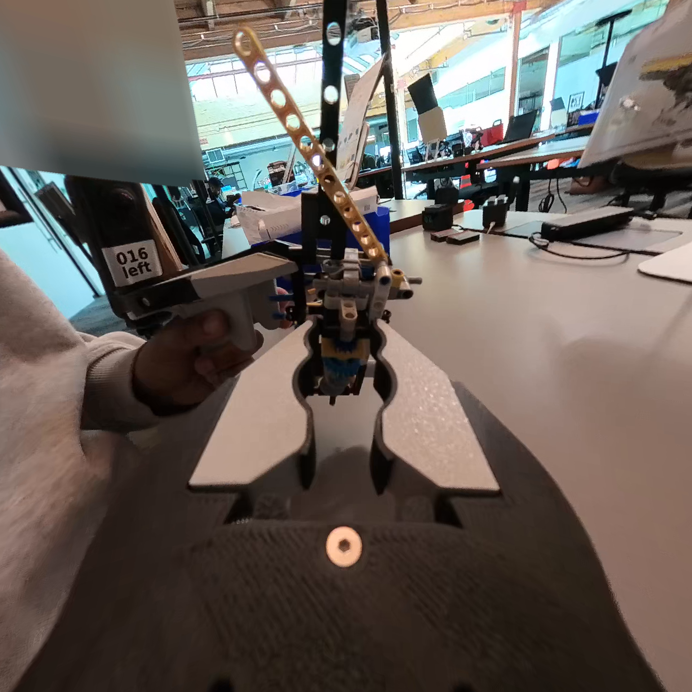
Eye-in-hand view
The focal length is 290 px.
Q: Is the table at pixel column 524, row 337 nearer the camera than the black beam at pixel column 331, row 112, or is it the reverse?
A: the black beam
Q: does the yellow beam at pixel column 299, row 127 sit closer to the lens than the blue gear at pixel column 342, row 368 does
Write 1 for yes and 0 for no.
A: 1
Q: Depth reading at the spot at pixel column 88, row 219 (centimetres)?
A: 20.2 cm
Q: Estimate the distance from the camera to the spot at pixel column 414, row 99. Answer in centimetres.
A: 247.0 cm
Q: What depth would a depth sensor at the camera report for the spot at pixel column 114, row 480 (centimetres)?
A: 19.5 cm
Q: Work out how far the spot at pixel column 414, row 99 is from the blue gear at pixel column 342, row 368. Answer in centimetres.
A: 318.9 cm
